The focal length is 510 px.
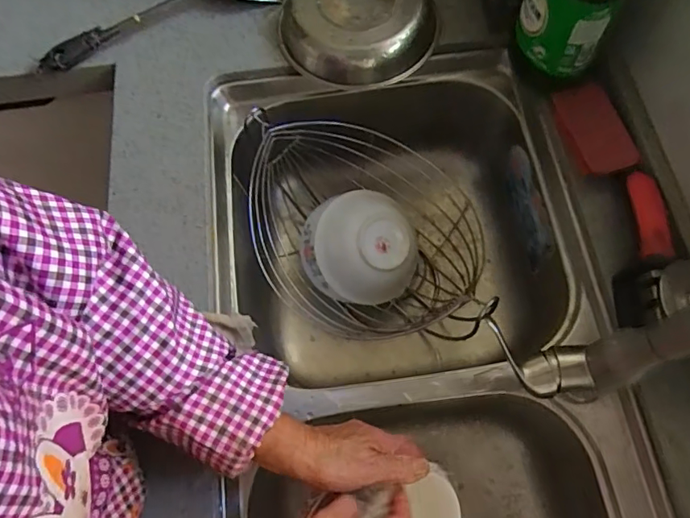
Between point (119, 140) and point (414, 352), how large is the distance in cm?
46.2

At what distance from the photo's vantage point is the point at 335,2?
65.0 centimetres

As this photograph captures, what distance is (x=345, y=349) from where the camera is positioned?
0.72 metres

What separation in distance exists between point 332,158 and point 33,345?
1.681 ft

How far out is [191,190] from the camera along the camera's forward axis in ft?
1.94

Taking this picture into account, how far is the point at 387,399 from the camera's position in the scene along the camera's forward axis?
528mm

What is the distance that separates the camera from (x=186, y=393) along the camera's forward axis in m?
0.38

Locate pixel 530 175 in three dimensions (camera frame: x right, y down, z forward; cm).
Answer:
(24.4, -11.0, 66.4)

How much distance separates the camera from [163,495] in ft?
1.53

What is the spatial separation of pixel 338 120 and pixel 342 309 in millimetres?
257

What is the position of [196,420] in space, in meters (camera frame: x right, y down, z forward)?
(-0.108, 0.117, 0.379)

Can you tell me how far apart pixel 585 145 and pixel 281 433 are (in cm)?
46.7

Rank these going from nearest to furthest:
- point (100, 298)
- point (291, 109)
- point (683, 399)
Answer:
point (100, 298) < point (683, 399) < point (291, 109)

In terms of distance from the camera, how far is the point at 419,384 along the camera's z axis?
1.741 ft

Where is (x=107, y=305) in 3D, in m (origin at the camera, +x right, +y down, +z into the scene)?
(-0.164, 0.032, 0.360)

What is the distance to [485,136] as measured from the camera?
0.70m

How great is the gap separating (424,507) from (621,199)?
373 millimetres

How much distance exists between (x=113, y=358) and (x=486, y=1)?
24.87 inches

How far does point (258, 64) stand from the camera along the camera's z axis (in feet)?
2.14

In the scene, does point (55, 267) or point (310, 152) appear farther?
point (310, 152)

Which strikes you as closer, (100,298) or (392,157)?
(100,298)

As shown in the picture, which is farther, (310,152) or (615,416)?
(310,152)

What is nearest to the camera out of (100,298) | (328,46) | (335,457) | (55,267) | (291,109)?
(55,267)
